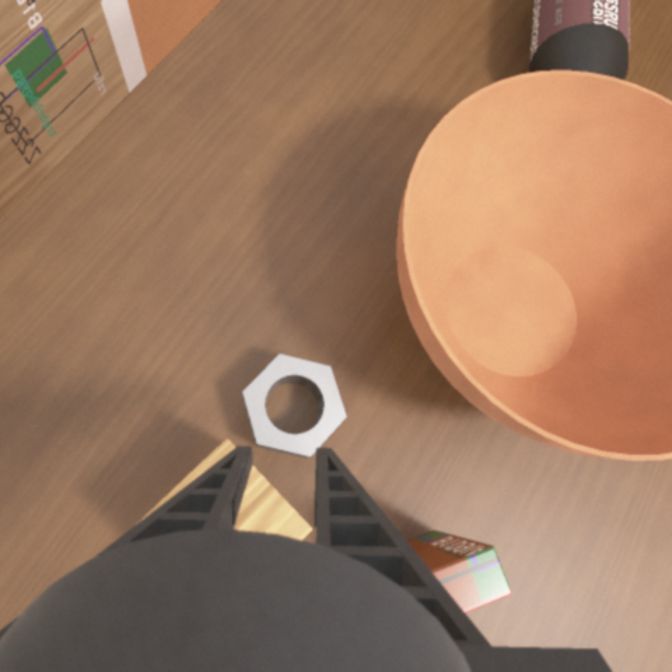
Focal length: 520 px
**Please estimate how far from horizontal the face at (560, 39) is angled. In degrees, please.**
50 degrees

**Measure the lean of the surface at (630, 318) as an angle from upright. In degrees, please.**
41 degrees

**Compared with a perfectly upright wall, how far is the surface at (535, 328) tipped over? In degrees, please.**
90 degrees

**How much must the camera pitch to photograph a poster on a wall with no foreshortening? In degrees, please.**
72 degrees

